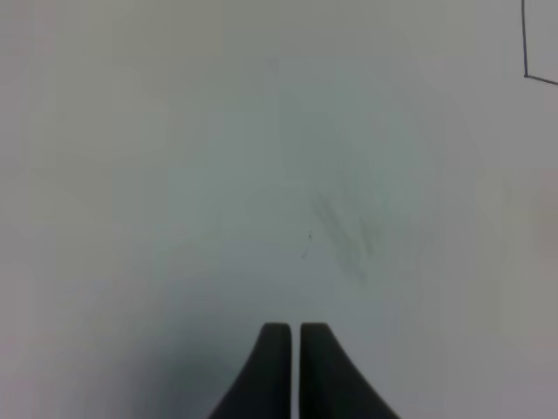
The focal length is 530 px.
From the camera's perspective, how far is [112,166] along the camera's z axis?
0.303 meters

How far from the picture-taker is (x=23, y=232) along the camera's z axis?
28.2 cm

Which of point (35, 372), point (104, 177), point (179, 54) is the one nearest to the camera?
point (35, 372)

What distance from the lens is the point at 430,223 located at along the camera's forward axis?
0.333m

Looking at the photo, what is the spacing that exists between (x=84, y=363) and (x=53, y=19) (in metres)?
0.205

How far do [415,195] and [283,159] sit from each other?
87 mm

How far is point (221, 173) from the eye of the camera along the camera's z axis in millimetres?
316

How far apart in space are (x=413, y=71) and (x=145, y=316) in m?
0.239

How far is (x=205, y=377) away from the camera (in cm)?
27.8

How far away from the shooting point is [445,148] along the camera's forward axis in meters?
0.353

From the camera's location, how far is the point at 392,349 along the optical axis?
0.996ft

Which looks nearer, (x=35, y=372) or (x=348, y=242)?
(x=35, y=372)

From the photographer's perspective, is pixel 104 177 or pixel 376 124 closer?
pixel 104 177

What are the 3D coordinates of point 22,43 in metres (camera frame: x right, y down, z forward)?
(-0.151, -0.096, 0.317)

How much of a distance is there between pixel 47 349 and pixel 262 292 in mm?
113

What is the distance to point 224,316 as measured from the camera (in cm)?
28.9

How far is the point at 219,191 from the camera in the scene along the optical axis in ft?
1.024

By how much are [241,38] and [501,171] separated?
0.193m

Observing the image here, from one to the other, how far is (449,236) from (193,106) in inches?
7.01

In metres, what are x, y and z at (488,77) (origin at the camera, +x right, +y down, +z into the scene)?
(0.149, -0.092, 0.379)

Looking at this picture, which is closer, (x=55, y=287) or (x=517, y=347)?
(x=55, y=287)

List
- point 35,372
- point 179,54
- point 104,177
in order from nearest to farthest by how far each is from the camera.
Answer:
1. point 35,372
2. point 104,177
3. point 179,54

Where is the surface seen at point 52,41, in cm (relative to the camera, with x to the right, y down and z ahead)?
(-13.5, -9.9, 32.1)
